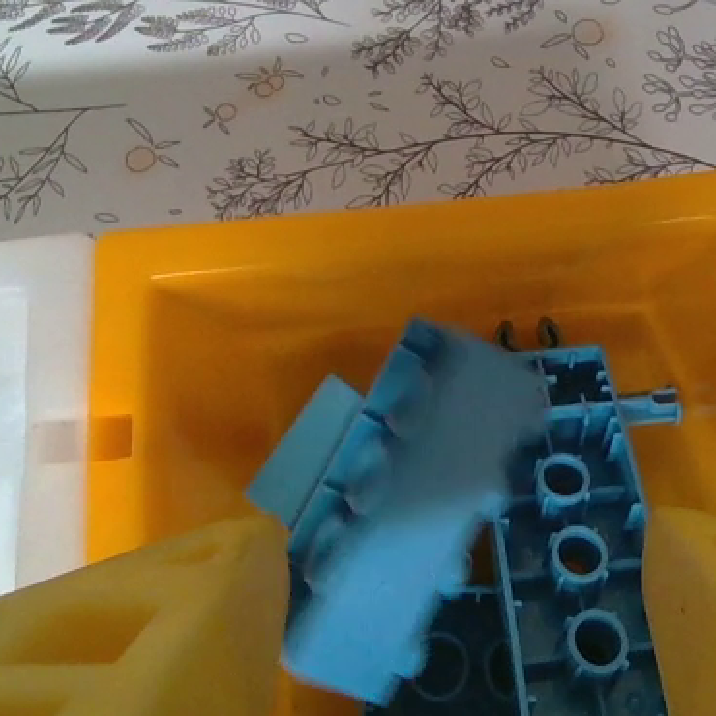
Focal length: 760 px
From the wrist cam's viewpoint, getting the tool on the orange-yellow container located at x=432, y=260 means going up.
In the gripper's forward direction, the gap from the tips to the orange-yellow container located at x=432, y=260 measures 1.9 inches.
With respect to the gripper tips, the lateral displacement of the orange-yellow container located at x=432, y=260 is 0.2 inches to the left.
